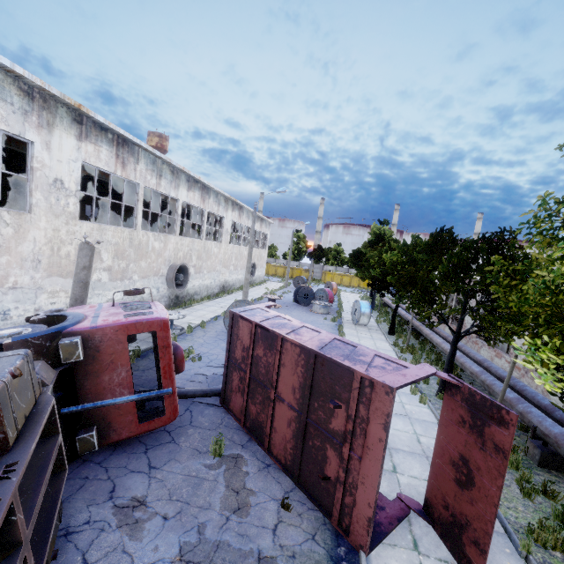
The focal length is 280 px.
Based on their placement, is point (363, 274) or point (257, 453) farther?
point (363, 274)

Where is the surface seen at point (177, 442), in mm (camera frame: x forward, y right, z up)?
(7156, -2650, -4081)

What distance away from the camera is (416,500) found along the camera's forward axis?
630 centimetres

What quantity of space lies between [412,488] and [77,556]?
6.68 m

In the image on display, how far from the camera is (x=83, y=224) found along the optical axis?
12898 mm

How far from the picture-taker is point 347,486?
17.1 feet

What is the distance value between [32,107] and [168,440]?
1244 centimetres

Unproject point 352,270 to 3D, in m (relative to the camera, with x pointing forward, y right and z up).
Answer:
(65.00, 16.35, 2.54)

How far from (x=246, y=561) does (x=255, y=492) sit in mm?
1362

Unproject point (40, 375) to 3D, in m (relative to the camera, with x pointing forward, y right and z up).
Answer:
(5.02, -4.31, -1.67)

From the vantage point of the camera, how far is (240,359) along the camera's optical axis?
27.1 feet

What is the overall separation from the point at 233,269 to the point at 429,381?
23.7m

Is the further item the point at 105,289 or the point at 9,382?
the point at 105,289

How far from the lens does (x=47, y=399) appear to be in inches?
182

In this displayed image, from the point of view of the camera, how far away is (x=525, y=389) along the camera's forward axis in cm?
1041

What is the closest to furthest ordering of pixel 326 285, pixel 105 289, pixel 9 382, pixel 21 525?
pixel 21 525 → pixel 9 382 → pixel 105 289 → pixel 326 285

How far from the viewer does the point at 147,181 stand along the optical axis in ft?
54.5

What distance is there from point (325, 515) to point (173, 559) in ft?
9.17

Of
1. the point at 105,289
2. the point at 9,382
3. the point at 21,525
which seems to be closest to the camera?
the point at 21,525

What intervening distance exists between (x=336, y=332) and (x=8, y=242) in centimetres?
1769

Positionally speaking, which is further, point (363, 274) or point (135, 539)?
point (363, 274)

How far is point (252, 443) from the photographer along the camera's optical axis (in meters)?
7.47

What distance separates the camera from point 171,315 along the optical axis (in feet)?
52.9
